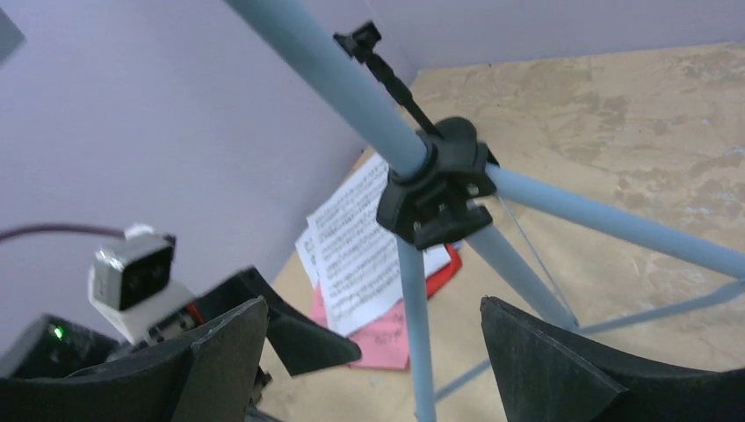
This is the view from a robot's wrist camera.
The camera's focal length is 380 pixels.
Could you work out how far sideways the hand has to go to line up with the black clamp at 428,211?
About 2.5 centimetres to the right.
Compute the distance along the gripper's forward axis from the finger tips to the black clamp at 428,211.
Estimated 4.7 centimetres.
